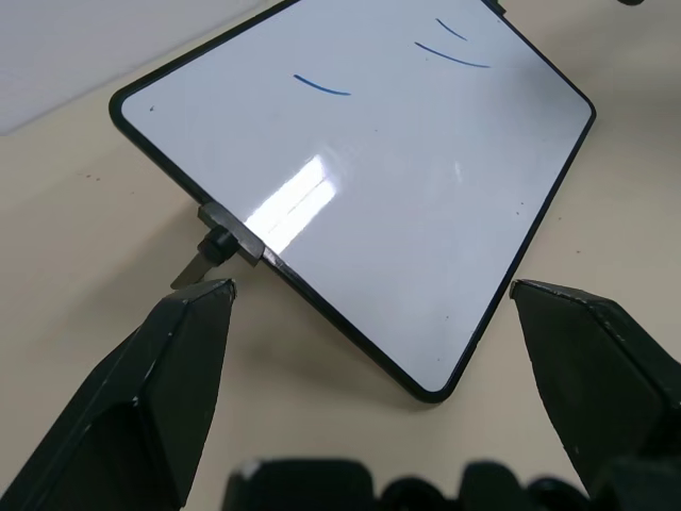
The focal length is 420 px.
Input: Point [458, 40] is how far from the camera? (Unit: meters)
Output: 0.292 meters
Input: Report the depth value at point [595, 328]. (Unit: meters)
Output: 0.072 meters
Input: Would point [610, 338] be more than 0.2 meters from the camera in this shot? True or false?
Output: False
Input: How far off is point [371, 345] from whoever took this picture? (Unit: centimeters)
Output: 18.5 centimeters
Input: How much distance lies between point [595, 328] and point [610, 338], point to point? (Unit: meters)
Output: 0.003 meters
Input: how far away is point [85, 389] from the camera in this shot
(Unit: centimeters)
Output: 6.1 centimeters
